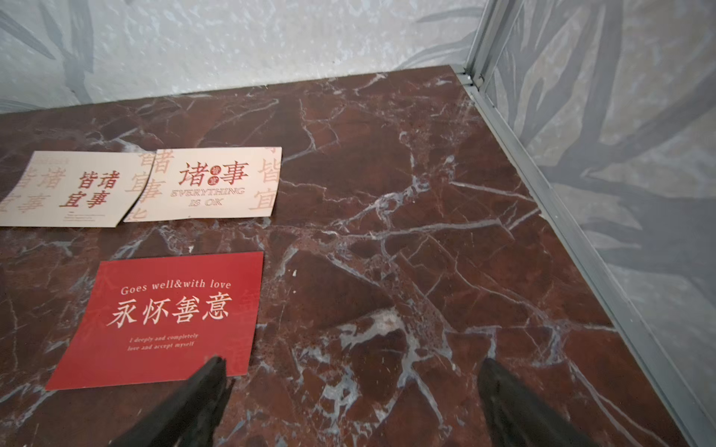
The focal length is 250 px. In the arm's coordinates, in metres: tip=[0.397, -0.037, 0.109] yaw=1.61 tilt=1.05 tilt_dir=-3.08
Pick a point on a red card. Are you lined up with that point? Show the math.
Red card: pixel (172, 311)
Where the gripper would land if it went straight down: (354, 385)
Offset right in the picture ≈ -0.150 m
Offset up in the picture ≈ 0.047 m
Picture right, in the arm's axes = (cos(yaw), sin(yaw)) = (cos(1.61), sin(1.61)) = (-0.039, 0.999)
Picture up, in the arm's axes = (-sin(yaw), cos(yaw)) = (-0.999, -0.039)
Move = offset right × picture right + offset up × picture up = -0.150 × (-0.039, 0.999) + 0.047 × (-0.999, -0.039) = (-0.041, -0.152) m
New position = tip + move = (0.397, -0.037) + (-0.041, -0.152) = (0.356, -0.189) m
Distance to move = √((-0.041)² + (-0.152)²) = 0.157 m
Lined up (within 0.02 m)? 0.157 ≥ 0.02, so no
